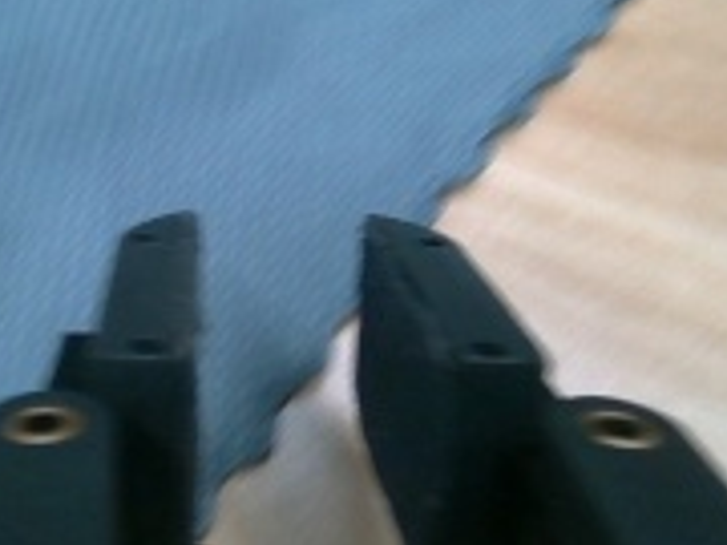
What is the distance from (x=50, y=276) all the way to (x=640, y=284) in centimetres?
8.6

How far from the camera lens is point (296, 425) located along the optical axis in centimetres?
11.8

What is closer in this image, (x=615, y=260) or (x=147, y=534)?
(x=147, y=534)

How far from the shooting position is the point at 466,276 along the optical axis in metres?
0.089

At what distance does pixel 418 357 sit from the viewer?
83 millimetres

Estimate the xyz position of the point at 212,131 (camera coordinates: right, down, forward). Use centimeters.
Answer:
(-2.5, -2.3, 14.4)

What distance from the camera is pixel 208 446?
4.51 inches

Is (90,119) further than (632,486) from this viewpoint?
Yes

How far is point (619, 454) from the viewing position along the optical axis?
0.234 feet

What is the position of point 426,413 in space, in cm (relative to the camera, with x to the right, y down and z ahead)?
(0.5, 1.3, 8.1)

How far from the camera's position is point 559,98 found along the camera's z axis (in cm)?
15.4

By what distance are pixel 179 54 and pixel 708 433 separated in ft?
0.333

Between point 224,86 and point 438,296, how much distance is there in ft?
0.260

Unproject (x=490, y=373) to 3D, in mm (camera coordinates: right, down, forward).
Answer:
(10, 8, 75)

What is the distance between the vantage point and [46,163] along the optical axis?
5.40 inches

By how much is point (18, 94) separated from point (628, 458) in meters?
0.118

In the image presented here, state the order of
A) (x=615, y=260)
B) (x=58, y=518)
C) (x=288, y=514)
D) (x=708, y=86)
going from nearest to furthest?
(x=58, y=518) → (x=288, y=514) → (x=615, y=260) → (x=708, y=86)

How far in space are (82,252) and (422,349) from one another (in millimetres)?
68

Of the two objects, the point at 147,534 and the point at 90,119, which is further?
the point at 90,119

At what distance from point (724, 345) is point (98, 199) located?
0.093 m

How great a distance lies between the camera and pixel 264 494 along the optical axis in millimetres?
113

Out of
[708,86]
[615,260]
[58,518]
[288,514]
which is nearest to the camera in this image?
[58,518]

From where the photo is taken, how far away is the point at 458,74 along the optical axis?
0.507ft
